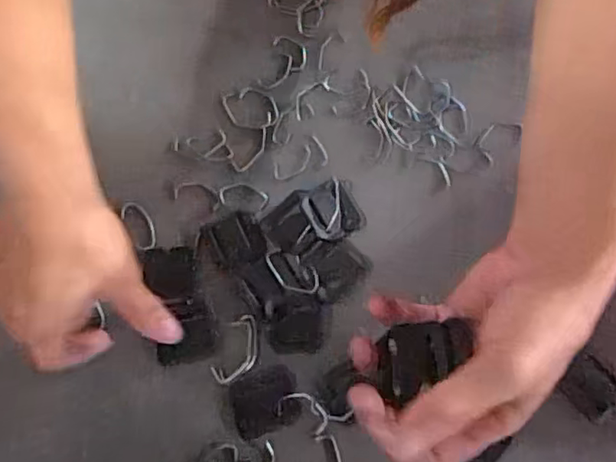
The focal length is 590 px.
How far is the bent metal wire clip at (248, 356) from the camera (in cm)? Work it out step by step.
Endpoints: (253, 316), (221, 386)
True size ~ 4.9 cm
Size in pixels = sqrt((253 - 221)**2 + (386 - 316)**2) = 77 px
Distance from the camera = focal length * true size / size in pixels = 590 * 4.9 / 77 = 37.5 cm
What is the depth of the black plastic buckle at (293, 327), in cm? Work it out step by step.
Endpoints: (267, 329), (325, 329)
True size ~ 3.7 cm
Size in pixels = 325 - 267 = 58 px
Distance from the camera = focal length * true size / size in pixels = 590 * 3.7 / 58 = 37.6 cm
